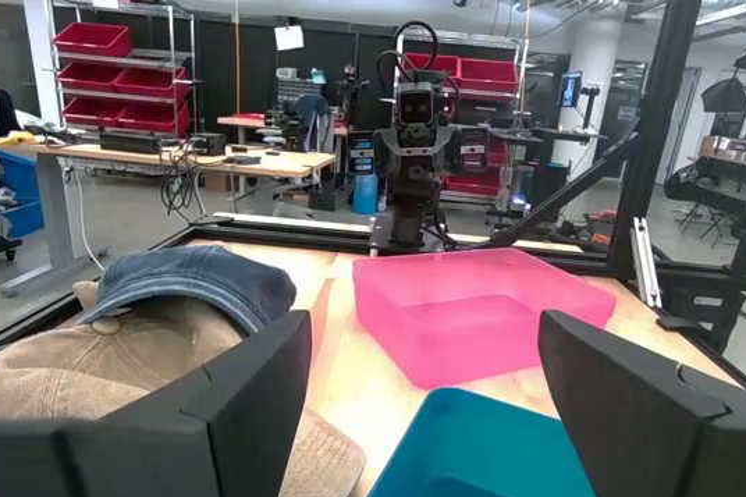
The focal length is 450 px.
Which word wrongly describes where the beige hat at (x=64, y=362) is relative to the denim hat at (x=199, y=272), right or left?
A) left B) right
B
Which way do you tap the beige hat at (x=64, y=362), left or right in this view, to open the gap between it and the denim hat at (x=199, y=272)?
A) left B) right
A
